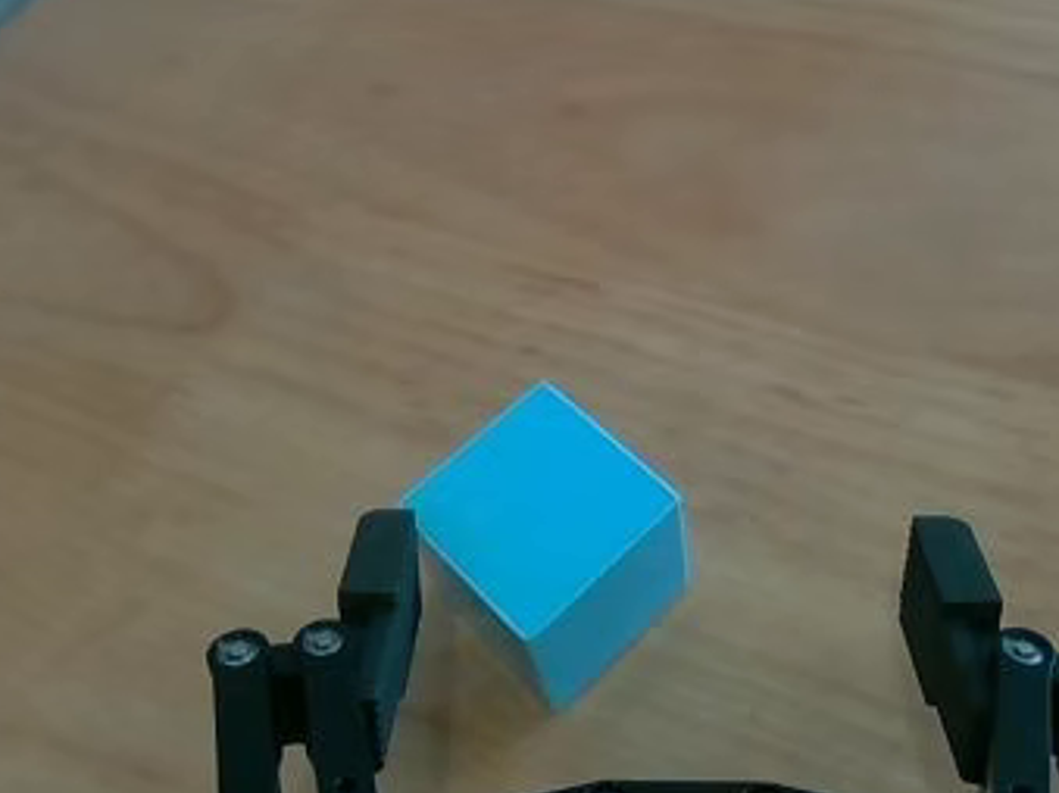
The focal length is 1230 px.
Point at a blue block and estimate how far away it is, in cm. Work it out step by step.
Pixel: (548, 516)
Opposite edges: (473, 440), (643, 631)
Size in the image = √((643 - 473)² + (631 - 440)²) = 256 px
Actual size ≈ 4.0 cm
Depth = focal length · actual size / size in the image = 1230 · 4.0 / 256 = 19.2 cm
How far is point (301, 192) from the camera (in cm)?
26.7
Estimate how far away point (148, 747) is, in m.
0.193
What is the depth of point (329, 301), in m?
0.247
